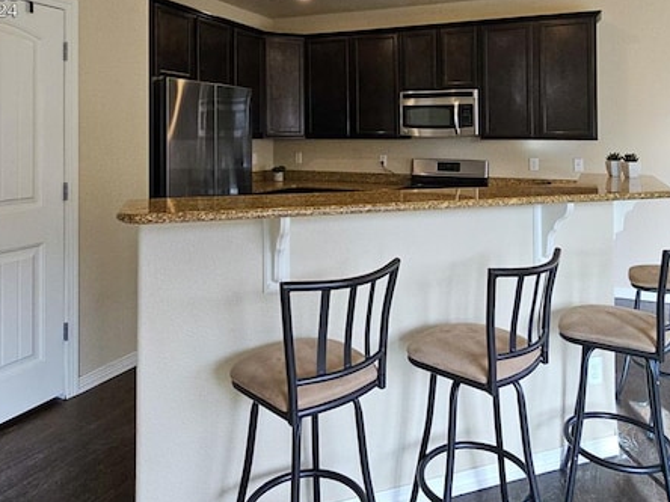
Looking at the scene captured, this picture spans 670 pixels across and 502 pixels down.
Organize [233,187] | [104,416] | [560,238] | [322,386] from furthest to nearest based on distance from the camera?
[233,187]
[104,416]
[560,238]
[322,386]

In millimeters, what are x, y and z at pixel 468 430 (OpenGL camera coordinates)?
(517, -697, -2389)

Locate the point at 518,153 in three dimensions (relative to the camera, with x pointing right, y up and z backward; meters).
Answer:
(1.68, 0.90, -5.70)

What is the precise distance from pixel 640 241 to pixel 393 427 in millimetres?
4151

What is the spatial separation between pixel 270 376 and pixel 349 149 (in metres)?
4.83

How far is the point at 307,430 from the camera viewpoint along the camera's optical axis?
6.78ft

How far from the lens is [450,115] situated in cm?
547

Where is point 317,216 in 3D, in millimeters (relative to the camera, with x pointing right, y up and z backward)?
(-55, 109, -1920)

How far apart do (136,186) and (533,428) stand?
98.2 inches

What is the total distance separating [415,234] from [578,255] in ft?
2.61

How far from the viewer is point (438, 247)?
2.28 meters

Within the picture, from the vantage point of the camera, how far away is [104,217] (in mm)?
3397

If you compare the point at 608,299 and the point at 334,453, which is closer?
the point at 334,453

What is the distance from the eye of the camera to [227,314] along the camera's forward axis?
1946 millimetres

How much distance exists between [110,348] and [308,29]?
13.7 feet

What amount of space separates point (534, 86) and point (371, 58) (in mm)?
1491

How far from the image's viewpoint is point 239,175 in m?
4.49

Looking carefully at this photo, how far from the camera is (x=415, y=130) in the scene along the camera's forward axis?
563 cm

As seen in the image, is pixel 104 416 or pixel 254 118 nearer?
pixel 104 416

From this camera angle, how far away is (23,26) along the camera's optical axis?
9.31 feet

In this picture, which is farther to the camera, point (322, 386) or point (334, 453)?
point (334, 453)

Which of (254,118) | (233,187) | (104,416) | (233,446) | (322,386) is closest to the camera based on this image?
(322,386)

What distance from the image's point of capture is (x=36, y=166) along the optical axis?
9.72 feet
